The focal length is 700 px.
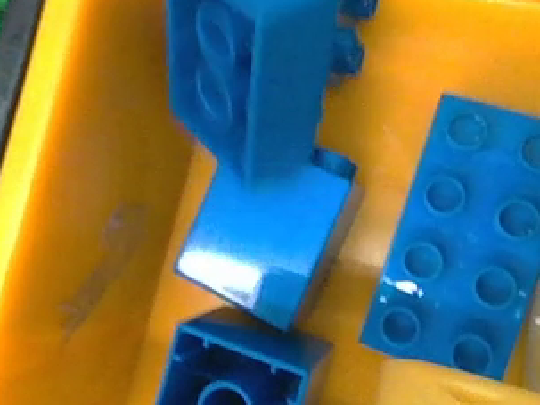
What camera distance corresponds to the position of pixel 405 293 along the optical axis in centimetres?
17.5

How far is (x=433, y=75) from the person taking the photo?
19.4 cm

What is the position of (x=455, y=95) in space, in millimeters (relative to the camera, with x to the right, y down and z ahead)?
(48, -29, 192)

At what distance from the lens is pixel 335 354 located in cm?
19.8

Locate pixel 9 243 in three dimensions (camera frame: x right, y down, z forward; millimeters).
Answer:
(-53, 9, 138)

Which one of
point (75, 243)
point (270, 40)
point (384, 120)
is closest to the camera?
point (270, 40)

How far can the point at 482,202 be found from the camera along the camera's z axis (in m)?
0.172

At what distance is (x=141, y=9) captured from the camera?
15.7cm

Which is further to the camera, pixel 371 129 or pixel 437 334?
pixel 371 129

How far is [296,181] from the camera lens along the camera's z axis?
0.170m

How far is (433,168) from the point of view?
0.572 ft

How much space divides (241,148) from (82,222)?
0.040 metres

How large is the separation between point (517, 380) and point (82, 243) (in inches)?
4.23

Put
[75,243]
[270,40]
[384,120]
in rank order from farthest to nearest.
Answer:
[384,120] > [75,243] > [270,40]

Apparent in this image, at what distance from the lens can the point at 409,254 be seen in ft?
0.573

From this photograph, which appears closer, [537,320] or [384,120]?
[537,320]

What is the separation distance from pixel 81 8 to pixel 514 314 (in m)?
0.117

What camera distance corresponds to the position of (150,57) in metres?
0.167

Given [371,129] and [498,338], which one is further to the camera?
[371,129]

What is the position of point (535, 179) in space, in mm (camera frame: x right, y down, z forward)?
(59, -6, 171)

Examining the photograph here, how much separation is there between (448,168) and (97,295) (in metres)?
0.090

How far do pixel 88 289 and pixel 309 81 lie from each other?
2.86 inches

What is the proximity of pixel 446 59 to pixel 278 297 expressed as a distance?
3.09 inches
